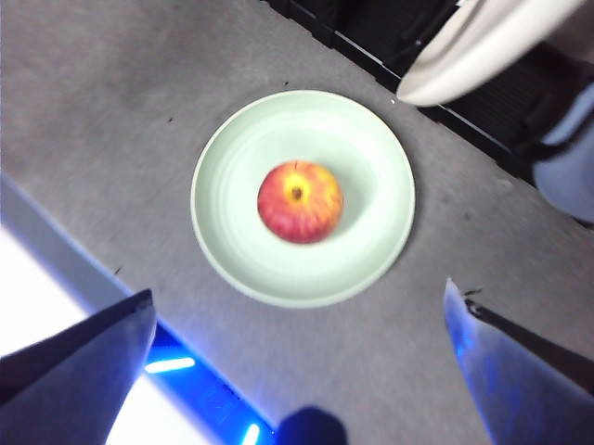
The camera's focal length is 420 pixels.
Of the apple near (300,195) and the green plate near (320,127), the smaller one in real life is the apple.
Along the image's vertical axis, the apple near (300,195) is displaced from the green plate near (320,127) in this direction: down.
